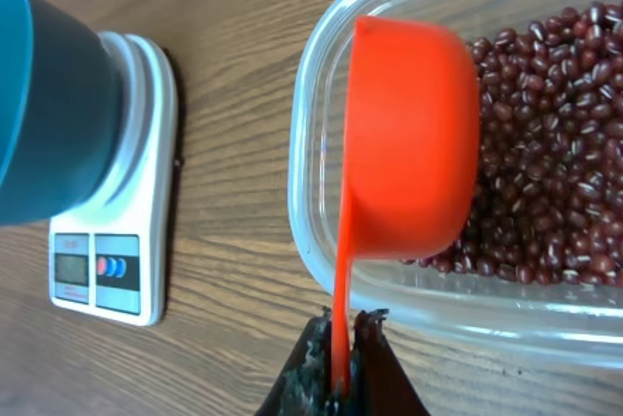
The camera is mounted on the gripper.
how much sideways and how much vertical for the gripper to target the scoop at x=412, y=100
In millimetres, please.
12 millimeters right; 46 millimeters up
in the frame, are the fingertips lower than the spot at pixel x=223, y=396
No
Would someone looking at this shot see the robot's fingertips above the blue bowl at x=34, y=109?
No
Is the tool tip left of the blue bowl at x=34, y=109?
No
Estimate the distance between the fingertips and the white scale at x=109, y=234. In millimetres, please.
Approximately 300 millimeters
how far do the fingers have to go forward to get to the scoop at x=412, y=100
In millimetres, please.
Approximately 20 millimeters
